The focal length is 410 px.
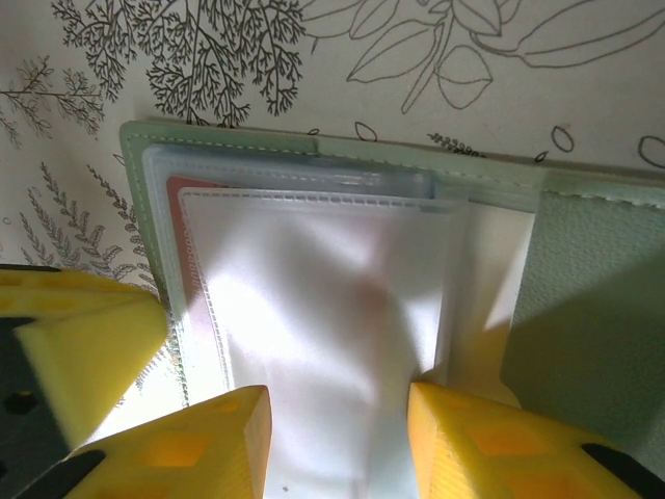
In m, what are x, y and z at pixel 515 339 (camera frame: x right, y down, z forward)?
(0.035, 0.017, 0.078)

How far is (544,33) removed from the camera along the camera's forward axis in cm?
6.1

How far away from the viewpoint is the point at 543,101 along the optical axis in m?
0.064

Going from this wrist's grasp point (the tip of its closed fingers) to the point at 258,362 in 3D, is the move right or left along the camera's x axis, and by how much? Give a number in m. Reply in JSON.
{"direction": "left", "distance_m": 0.022}

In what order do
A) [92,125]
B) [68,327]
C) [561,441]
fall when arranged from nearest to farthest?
[561,441] < [68,327] < [92,125]

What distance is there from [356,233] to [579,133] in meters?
0.041

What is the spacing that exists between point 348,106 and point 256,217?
0.031 m

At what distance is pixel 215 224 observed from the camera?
0.095 metres

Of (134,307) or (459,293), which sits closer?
(459,293)

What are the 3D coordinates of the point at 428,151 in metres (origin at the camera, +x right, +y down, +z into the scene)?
(0.017, -0.018, 0.074)

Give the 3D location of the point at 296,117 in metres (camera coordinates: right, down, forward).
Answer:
(-0.008, -0.028, 0.087)

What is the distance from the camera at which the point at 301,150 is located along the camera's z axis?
3.44 inches

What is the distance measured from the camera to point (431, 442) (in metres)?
0.074

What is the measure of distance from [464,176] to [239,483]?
2.55 inches

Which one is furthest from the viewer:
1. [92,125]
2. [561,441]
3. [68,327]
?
[92,125]

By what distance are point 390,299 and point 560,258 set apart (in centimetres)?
3.2

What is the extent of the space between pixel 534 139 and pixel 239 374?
9.3 cm

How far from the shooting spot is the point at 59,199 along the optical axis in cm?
14.8

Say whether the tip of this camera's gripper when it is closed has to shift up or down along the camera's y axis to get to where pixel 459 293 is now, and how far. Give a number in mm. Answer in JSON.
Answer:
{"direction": "up", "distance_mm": 27}

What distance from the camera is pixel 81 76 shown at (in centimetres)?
11.5

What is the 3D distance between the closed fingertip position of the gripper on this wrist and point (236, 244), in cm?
4.4

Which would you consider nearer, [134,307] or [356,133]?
[356,133]

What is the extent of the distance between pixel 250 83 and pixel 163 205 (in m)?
0.040

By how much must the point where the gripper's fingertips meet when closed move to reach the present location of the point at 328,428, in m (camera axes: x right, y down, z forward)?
(-0.003, 0.011, 0.013)

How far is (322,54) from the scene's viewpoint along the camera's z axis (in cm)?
7.8

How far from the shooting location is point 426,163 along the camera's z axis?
0.243 ft

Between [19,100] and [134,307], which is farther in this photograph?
[19,100]
